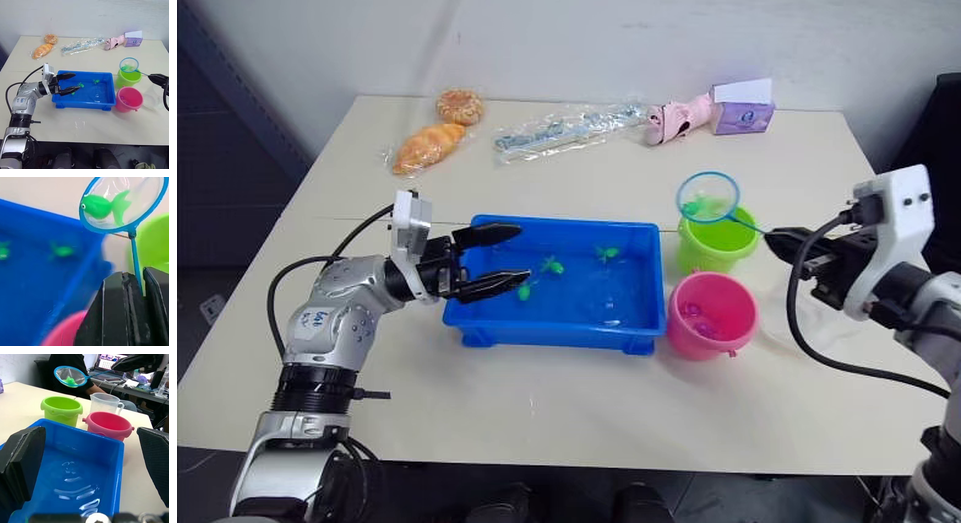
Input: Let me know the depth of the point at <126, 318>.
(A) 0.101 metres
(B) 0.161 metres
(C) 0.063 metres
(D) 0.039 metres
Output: (C)
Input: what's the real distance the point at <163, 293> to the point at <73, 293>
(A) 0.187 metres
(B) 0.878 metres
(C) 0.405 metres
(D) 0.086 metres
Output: (A)
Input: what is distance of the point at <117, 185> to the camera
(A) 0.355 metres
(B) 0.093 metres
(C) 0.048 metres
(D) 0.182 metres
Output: (D)
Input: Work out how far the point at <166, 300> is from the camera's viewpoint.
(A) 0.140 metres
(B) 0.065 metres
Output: (B)
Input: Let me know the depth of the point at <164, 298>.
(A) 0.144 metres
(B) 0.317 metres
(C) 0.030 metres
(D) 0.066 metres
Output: (D)
